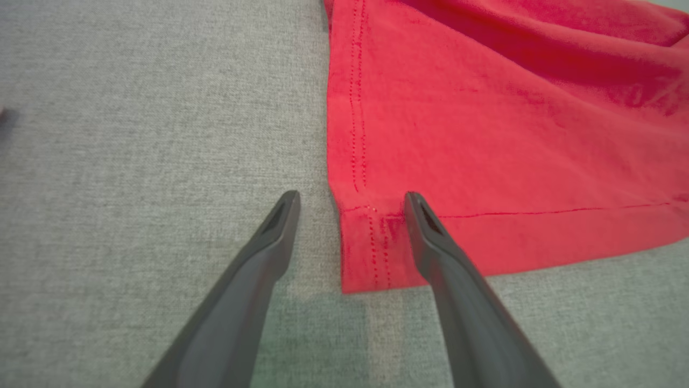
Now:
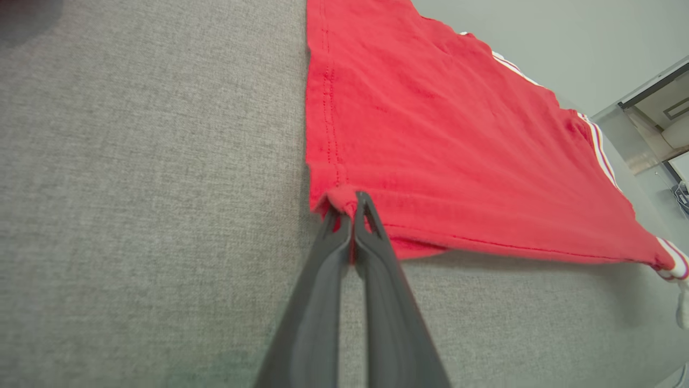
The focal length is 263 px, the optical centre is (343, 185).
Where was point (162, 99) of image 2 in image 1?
[108, 305]
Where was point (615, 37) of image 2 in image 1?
out of view
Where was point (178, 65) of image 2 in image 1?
[128, 233]
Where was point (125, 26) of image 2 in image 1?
[61, 183]
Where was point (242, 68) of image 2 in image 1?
[218, 205]
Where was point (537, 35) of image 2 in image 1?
out of view
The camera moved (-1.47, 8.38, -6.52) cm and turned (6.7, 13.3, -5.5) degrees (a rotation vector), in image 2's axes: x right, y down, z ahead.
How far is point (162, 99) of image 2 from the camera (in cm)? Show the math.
Same point in image 1: (108, 305)
Lens distortion: too large to triangulate
Depth by eye ≈ 12.7 cm
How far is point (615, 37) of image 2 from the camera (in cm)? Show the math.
Same point in image 1: out of view, so can't triangulate
Depth by eye ≈ 71.5 cm
